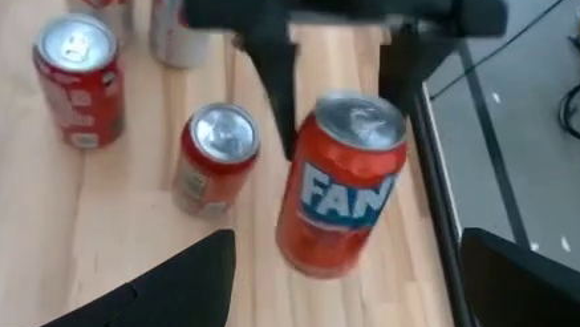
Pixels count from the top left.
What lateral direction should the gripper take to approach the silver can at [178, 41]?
left
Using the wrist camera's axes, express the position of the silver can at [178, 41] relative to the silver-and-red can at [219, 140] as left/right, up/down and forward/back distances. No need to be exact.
left: 0.07 m, then up: 0.11 m, then forward: 0.11 m
